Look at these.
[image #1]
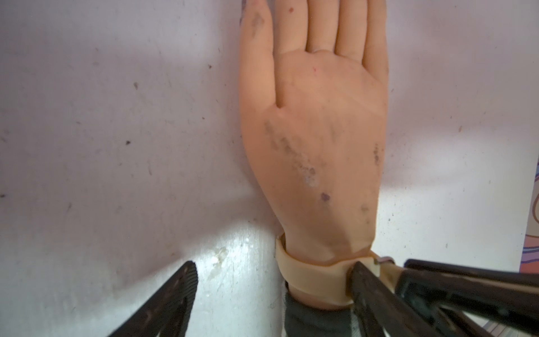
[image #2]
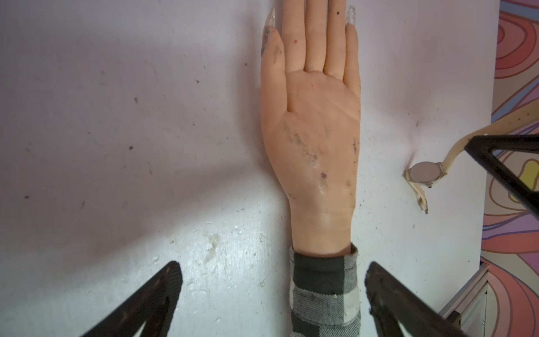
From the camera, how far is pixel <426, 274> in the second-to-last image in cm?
9 centimetres
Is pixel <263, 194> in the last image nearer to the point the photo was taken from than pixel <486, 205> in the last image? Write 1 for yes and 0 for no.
1
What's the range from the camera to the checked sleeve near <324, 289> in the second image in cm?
14 centimetres
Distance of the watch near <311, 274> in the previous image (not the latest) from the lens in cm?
10 centimetres
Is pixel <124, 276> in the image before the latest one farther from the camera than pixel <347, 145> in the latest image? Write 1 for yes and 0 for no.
0
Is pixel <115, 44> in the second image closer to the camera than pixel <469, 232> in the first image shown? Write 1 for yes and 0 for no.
1
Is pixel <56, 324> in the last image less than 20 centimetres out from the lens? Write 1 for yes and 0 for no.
1
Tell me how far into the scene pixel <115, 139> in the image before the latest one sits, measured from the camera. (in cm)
9 centimetres
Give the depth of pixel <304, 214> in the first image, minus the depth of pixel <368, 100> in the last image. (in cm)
-10 centimetres
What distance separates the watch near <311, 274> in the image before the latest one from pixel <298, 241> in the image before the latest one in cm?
2 centimetres
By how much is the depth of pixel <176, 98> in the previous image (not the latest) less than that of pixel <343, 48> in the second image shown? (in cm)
5 centimetres
